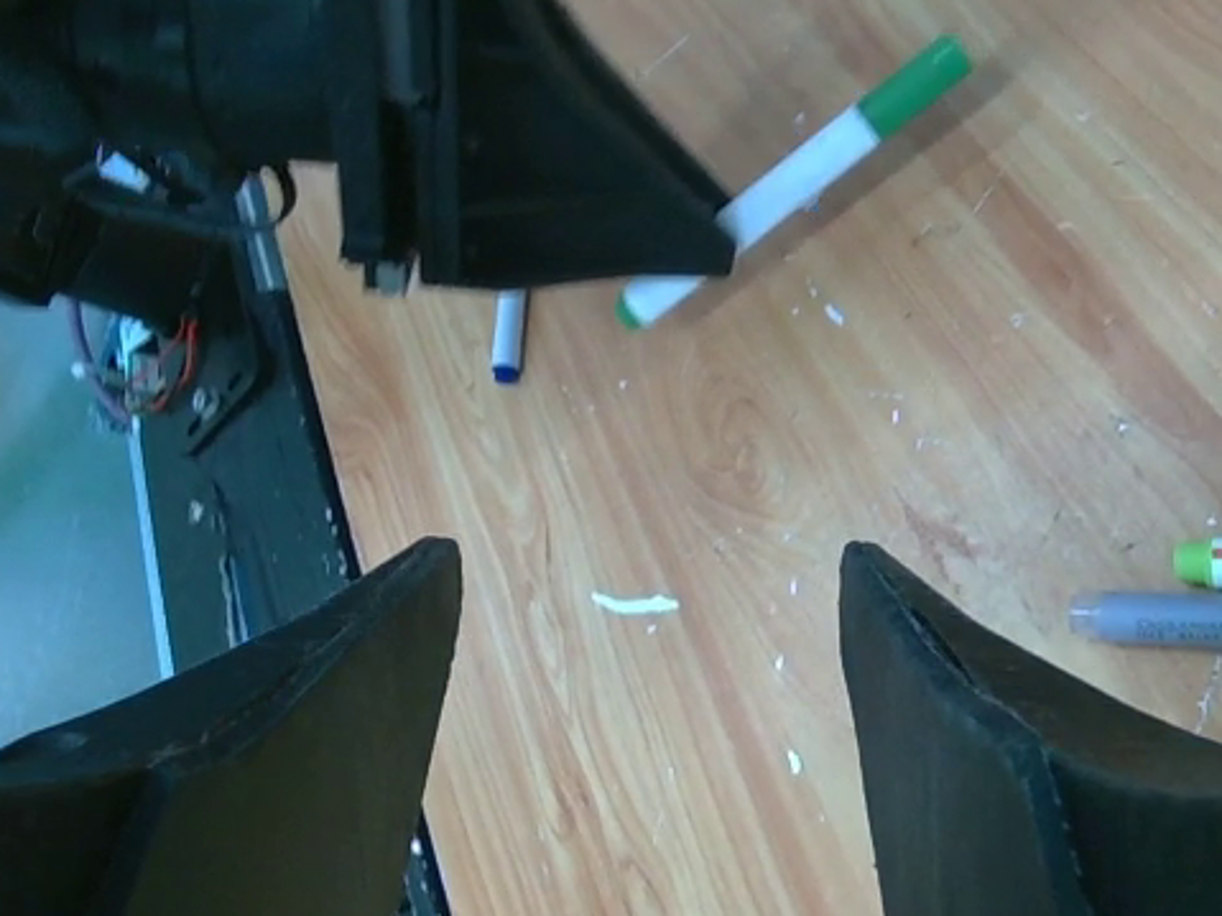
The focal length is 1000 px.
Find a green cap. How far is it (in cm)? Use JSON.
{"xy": [942, 65], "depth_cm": 25.5}
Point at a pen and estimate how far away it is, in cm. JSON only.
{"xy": [1187, 621], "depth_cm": 20.8}
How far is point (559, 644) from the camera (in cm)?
32.2
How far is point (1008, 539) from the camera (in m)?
0.245
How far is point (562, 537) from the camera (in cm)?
33.2
